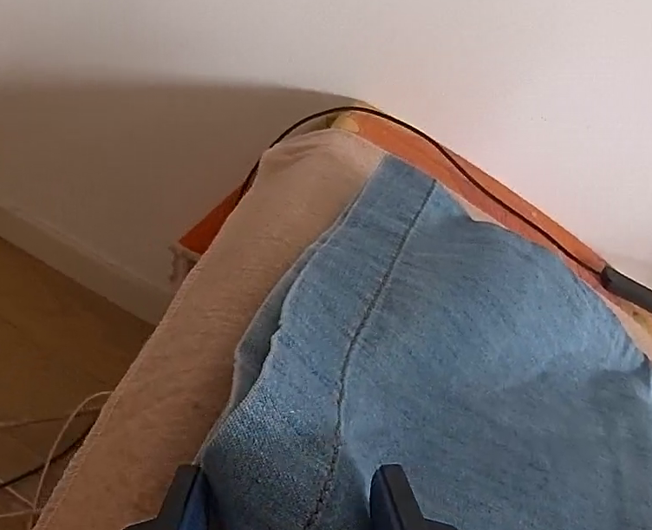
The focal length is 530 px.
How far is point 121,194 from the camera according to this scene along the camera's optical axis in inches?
20.64

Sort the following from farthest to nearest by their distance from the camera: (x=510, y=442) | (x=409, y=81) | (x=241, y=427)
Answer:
(x=409, y=81)
(x=510, y=442)
(x=241, y=427)

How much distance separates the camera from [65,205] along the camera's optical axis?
1.786 ft

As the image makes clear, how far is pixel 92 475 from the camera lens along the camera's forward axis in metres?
0.123

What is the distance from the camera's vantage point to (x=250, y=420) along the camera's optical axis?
4.77 inches

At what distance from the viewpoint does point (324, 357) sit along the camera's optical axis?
0.153 metres

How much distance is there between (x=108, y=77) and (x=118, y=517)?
43.9 cm

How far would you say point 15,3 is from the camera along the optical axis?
41.3cm

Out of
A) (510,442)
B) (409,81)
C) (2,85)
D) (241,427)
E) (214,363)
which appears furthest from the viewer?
(2,85)

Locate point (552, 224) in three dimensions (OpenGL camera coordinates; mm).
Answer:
(195, 40, -430)

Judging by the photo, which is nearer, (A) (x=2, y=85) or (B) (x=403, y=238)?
(B) (x=403, y=238)

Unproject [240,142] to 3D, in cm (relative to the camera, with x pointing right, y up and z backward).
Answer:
(-7.5, 11.2, -47.0)

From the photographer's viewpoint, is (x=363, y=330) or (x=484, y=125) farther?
(x=484, y=125)

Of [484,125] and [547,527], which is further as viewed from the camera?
[484,125]

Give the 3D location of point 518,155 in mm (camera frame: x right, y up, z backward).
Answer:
(160, 94, -419)

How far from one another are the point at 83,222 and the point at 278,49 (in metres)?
0.302

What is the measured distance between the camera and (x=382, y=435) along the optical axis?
150mm

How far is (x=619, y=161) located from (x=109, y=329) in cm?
58.5

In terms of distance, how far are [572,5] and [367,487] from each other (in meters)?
0.380

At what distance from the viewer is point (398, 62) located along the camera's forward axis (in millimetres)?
399

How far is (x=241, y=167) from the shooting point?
1.585 feet

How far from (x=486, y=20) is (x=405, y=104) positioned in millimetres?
98

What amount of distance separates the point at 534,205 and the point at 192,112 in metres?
0.311
